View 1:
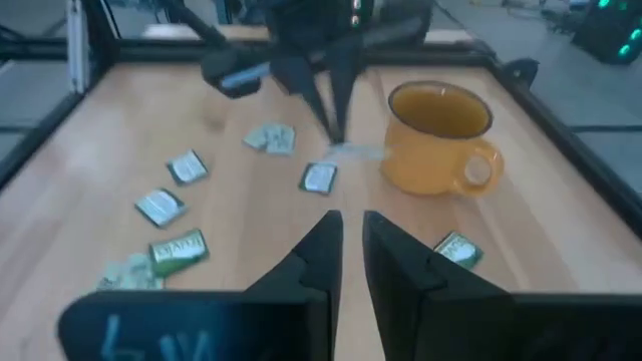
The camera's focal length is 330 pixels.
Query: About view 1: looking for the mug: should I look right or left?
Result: right
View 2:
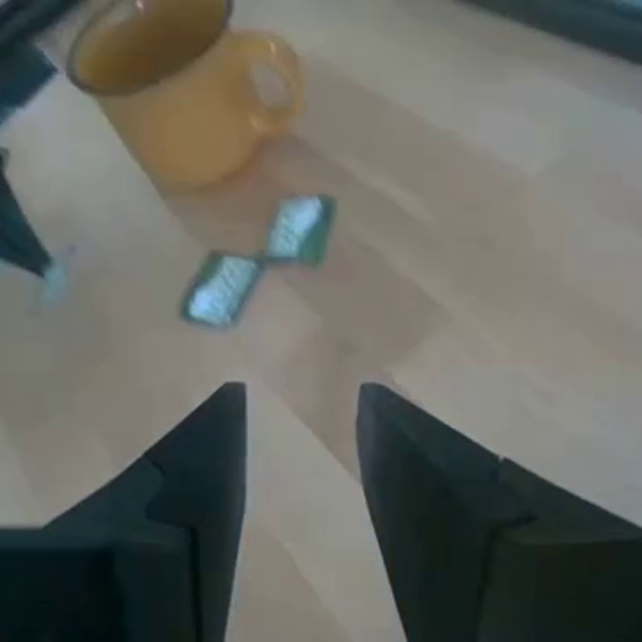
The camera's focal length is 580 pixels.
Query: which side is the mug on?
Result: left
